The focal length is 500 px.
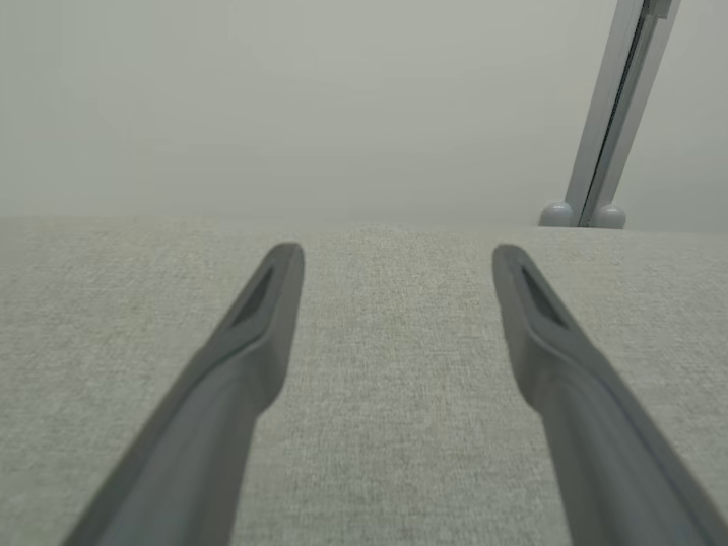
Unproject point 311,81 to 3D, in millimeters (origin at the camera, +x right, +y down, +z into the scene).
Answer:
(-58, -215, 548)

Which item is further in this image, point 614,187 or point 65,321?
point 614,187

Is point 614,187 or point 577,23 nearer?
point 577,23

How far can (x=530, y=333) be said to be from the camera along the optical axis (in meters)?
0.080

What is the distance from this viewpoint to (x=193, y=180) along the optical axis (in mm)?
627

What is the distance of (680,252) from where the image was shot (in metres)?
0.296

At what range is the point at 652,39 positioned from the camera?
0.501m

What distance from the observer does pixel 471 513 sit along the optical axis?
0.507 ft

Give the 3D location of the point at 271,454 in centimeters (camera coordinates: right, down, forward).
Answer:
(-2.9, 5.9, 17.3)

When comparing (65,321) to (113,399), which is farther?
(65,321)

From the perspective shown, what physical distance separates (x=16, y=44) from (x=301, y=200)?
34.5 centimetres

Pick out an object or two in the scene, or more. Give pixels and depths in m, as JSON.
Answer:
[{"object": "plain pale wall", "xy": [172, 27], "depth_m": 0.522}]

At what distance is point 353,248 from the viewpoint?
0.297 m

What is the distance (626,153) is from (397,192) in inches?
11.50

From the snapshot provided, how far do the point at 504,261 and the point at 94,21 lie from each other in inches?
23.16

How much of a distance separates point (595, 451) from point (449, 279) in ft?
0.664

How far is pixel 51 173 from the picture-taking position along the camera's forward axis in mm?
629

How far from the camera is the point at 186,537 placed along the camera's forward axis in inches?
2.41
